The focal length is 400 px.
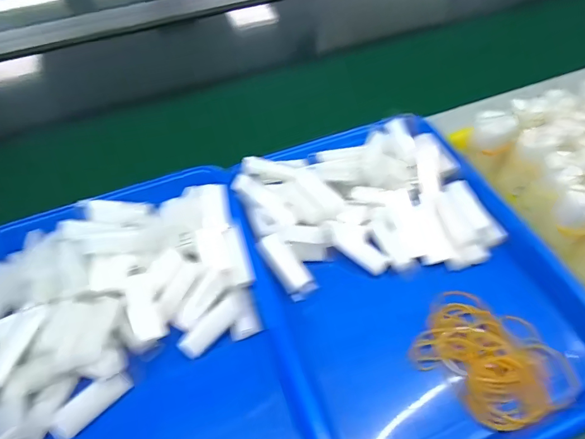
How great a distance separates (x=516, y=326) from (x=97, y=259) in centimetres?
36.4

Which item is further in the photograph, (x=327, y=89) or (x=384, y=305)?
(x=327, y=89)

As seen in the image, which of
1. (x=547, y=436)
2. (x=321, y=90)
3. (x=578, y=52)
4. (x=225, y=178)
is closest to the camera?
(x=547, y=436)

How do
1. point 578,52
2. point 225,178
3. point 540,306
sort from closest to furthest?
1. point 540,306
2. point 225,178
3. point 578,52

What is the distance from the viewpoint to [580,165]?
1.162 feet

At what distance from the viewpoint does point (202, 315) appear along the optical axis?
335 millimetres

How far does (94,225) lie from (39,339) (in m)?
0.11

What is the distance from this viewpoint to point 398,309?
37.8cm

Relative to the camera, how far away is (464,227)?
0.37 meters

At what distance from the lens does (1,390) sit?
298mm

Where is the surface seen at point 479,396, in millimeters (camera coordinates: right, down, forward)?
(140, 132, 302)

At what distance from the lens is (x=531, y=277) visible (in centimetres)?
35.0

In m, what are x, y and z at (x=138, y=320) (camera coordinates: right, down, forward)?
(-0.123, 0.081, 0.322)

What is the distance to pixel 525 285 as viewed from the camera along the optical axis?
0.35m

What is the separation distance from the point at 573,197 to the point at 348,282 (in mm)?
203

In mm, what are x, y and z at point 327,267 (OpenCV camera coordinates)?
(33, 45, 376)

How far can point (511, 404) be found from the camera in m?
0.30

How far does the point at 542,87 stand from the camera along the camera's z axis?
0.42 m

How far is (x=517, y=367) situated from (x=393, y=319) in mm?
106

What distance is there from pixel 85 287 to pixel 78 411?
0.10 meters

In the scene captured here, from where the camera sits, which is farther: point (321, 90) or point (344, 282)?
point (321, 90)

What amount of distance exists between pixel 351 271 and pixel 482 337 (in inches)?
4.75
